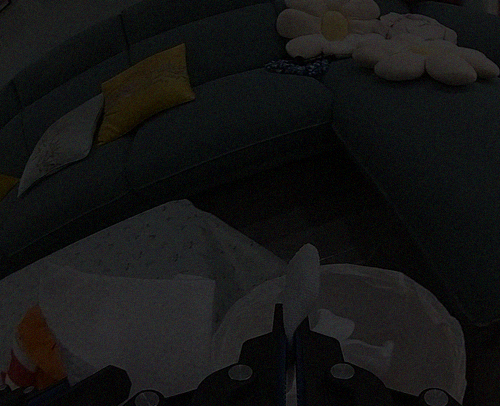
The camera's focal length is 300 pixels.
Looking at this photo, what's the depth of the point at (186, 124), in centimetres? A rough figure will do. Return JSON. {"value_cm": 93}
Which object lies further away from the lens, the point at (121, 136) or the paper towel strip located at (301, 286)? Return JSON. {"value": "point at (121, 136)"}
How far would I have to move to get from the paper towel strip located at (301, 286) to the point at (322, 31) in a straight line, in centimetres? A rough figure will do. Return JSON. {"value_cm": 140}
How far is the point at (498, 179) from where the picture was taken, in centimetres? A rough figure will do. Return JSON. {"value_cm": 42}
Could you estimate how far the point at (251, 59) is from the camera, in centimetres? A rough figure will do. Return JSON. {"value_cm": 124}
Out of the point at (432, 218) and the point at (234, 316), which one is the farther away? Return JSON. {"value": "point at (432, 218)"}
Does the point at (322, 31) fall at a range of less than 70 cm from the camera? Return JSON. {"value": false}
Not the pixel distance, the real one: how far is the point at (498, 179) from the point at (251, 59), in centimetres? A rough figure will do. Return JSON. {"value_cm": 111}
